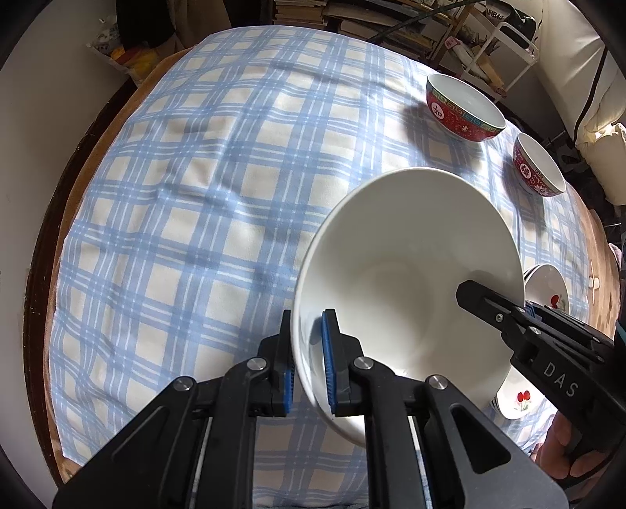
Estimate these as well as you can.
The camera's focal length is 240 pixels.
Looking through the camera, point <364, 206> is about 11 centimetres away.
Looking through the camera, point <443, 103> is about 19 centimetres away.
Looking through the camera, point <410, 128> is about 23 centimetres away.
